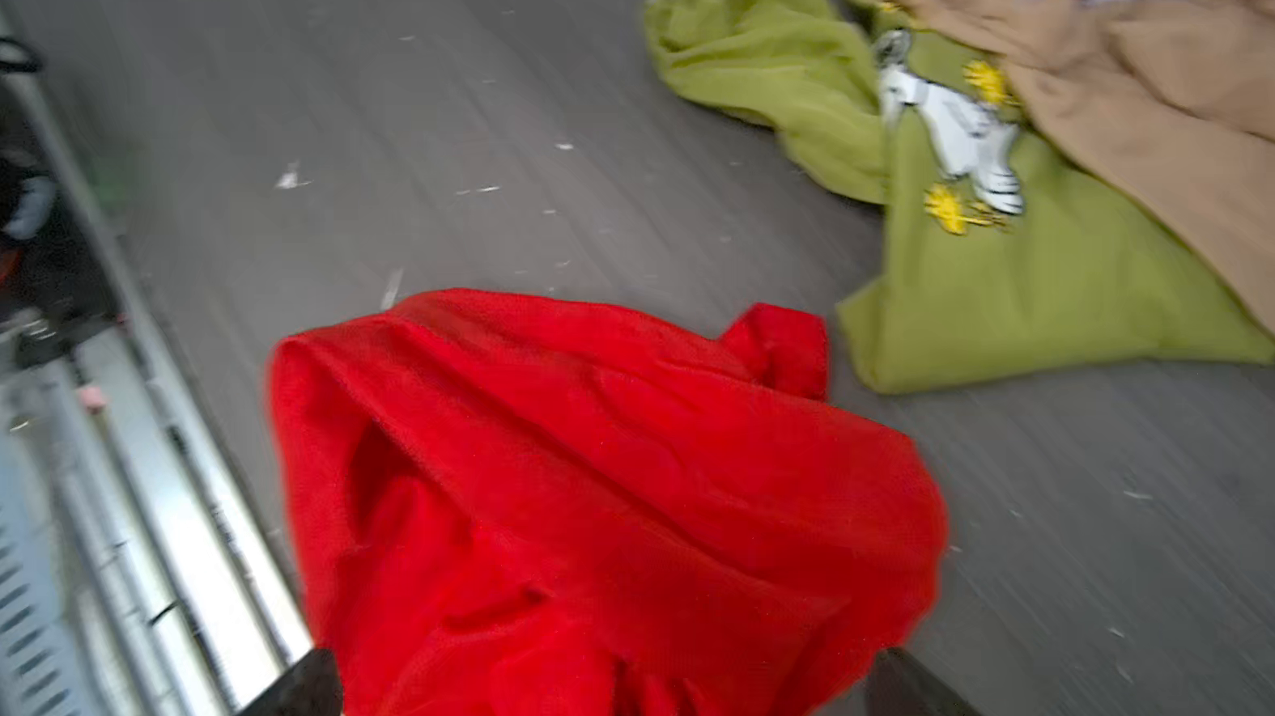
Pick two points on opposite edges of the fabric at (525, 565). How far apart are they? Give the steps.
Physical size ~ 28.2 cm
Opposite edges: (296, 554), (936, 587)
Size in pixels = sqrt((936 - 296)**2 + (587 - 554)**2) = 641 px
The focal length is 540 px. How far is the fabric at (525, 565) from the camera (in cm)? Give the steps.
Depth = focal length * physical size / size in pixels = 540 * 28.2 / 641 = 23.8 cm
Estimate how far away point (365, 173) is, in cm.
35.4
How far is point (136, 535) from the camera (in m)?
0.288
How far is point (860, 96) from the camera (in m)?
0.339
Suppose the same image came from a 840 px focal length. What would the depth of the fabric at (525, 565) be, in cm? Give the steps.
Depth = focal length * physical size / size in pixels = 840 * 28.2 / 641 = 37.0 cm
